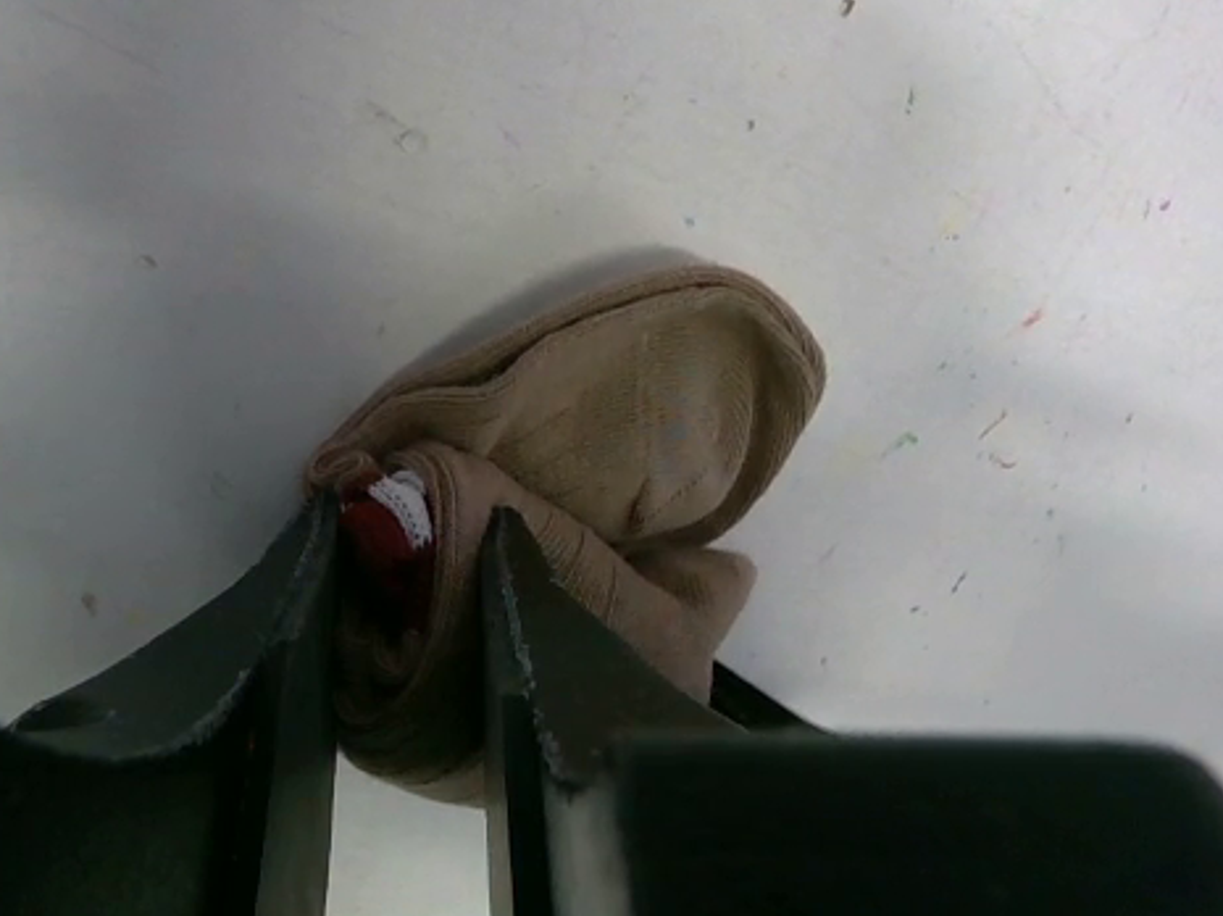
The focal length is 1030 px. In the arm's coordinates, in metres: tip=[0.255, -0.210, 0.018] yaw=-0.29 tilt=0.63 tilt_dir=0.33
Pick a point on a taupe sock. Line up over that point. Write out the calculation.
Taupe sock: at (632, 417)
Where the gripper would land: (420, 526)
Offset right in the picture ≈ 0.038 m
Offset up in the picture ≈ 0.006 m
Picture right, in the arm's axes = (cos(yaw), sin(yaw)) = (cos(-0.29), sin(-0.29)) = (0.958, -0.286)
Picture up, in the arm's axes = (-sin(yaw), cos(yaw)) = (0.286, 0.958)
Move = offset right × picture right + offset up × picture up = 0.038 × (0.958, -0.286) + 0.006 × (0.286, 0.958) = (0.038, -0.005) m
Goal = tip + move = (0.255, -0.210) + (0.038, -0.005) = (0.293, -0.215) m
Length of the move = √(0.038² + (-0.005)²) = 0.038 m
Lined up before moving (within 0.02 m)? 0.038 ≥ 0.02, so no
